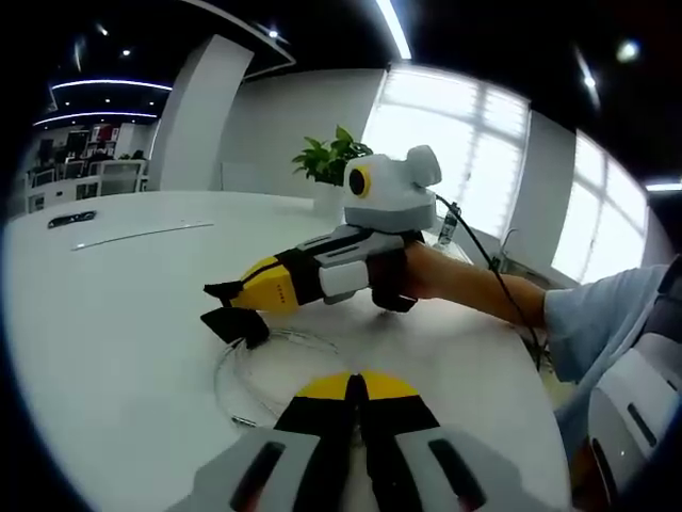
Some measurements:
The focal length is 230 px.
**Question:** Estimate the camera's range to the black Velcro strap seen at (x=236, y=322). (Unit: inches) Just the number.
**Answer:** 5.7

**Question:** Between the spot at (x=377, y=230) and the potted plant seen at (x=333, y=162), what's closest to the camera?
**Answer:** spot at (x=377, y=230)

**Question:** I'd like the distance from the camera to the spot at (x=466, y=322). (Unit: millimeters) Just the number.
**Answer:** 272

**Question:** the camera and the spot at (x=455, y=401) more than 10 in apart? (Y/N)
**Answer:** N

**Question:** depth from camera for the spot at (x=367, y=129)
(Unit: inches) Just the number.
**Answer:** 76.1

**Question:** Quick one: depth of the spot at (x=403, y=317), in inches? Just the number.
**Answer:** 9.6

